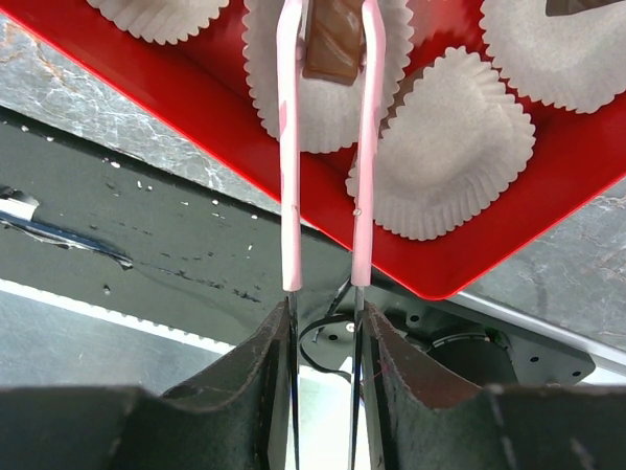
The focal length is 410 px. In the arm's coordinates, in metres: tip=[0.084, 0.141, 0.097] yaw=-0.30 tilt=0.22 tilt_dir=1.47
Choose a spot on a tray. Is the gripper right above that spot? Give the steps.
Tray: pixel (191, 83)
Spot straight below the gripper: (334, 190)
Offset right in the image ≈ -0.056 m
Offset up in the image ≈ 0.062 m
Image right, in the arm's axes = (cos(yaw), sin(yaw)) = (cos(-0.30), sin(-0.30)) = (0.955, -0.296)
Image up, in the arm's axes = (-sin(yaw), cos(yaw)) = (0.296, 0.955)
Move = offset right × image right + offset up × image up = -0.056 × (0.955, -0.296) + 0.062 × (0.296, 0.955) = (-0.035, 0.076) m
New position = tip + move = (0.084, 0.141) + (-0.035, 0.076) = (0.049, 0.217) m
Distance to move = √((-0.035)² + 0.076²) = 0.084 m
Lined up (within 0.02 m)? 0.084 ≥ 0.02, so no
